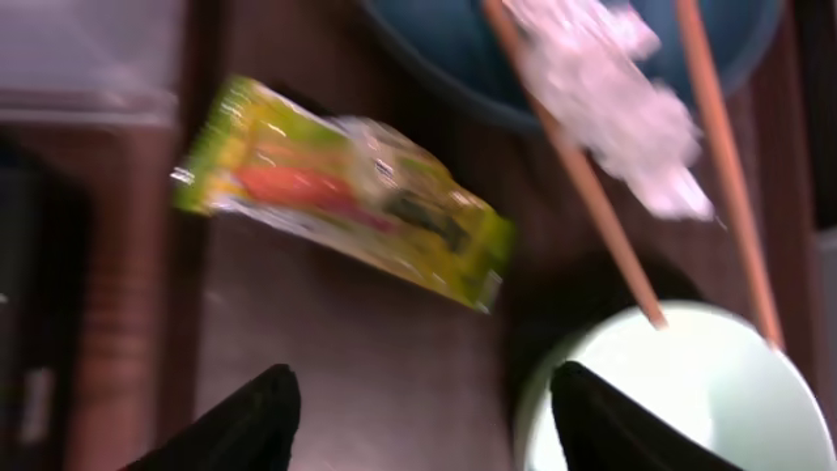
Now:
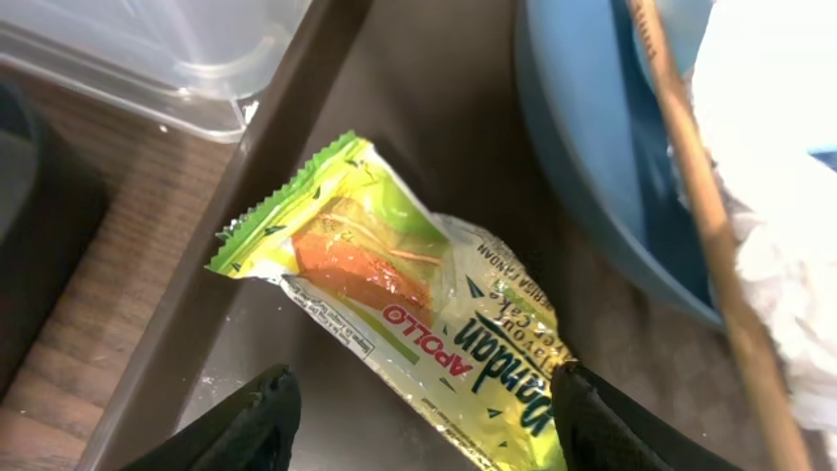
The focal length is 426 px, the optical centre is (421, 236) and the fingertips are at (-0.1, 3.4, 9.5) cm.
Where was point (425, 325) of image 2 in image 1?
[354, 205]
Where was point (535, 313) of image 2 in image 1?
[432, 171]
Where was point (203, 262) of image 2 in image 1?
[169, 204]
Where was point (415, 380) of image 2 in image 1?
[356, 242]
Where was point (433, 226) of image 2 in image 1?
[332, 130]
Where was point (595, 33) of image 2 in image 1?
out of view
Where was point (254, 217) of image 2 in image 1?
[198, 163]
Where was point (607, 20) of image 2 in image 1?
out of view
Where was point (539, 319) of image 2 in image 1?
[437, 176]
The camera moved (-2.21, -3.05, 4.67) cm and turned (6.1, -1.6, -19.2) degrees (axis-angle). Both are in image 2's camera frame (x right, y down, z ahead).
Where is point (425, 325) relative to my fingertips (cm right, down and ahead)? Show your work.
In image 1: (354, 205)
Lens distortion: small
Corrected for the turn = (354, 205) rotated by (-6.1, 1.6, 19.2) degrees = (373, 231)
Shift in y = 231 − 325 = -94 px
Pixels from centre = 231 − 236 = -5 px
Depth = (focal length × move down − pixels from centre × move ahead) / shift = (426 × (-3.05) − (-5) × 4.67) / (-94) = (-1299.3 − (-23.35)) / (-94) = -1275.95 / (-94) = 13.6 cm
Right of the camera = (x − centre x) × depth / focal length = (425 − 421) × 13.6 / 426 = 0.1 cm
Down from the camera = (y − centre y) × depth / focal length = (325 − 236) × 13.6 / 426 = 2.8 cm
Offset = (right, down, depth) − fingertips = (0.1, 2.8, 13.6) − (-0.1, 3.4, 9.5) = (0.2, -0.6, 4.1) cm
Between the fingers? no
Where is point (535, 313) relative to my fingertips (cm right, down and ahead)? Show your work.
In image 1: (432, 171)
Lens distortion: small
Corrected for the turn = (432, 171) rotated by (-6.1, 1.6, 19.2) degrees = (457, 225)
Shift in y = 225 − 313 = -88 px
Pixels from centre = 225 − 236 = -11 px
Depth = (focal length × move down − pixels from centre × move ahead) / shift = (426 × (-3.05) − (-11) × 4.67) / (-88) = (-1299.3 − (-51.37)) / (-88) = -1247.93 / (-88) = 14.2 cm
Right of the camera = (x − centre x) × depth / focal length = (535 − 421) × 14.2 / 426 = 3.8 cm
Down from the camera = (y − centre y) × depth / focal length = (313 − 236) × 14.2 / 426 = 2.6 cm
Offset = (right, down, depth) − fingertips = (3.8, 2.6, 14.2) − (-0.1, 3.4, 9.5) = (3.9, -0.8, 4.7) cm
Between the fingers? no
